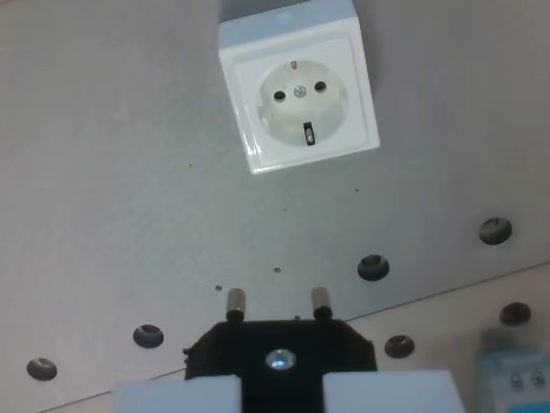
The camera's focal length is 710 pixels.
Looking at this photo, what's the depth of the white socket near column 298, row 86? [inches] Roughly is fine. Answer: 13 in
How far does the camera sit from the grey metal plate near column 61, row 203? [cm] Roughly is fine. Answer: 38 cm
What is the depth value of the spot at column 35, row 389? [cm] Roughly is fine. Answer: 45 cm
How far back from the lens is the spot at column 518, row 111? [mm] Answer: 368 mm
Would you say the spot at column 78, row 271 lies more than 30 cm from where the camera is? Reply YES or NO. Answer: YES
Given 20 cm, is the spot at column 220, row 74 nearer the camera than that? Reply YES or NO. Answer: NO
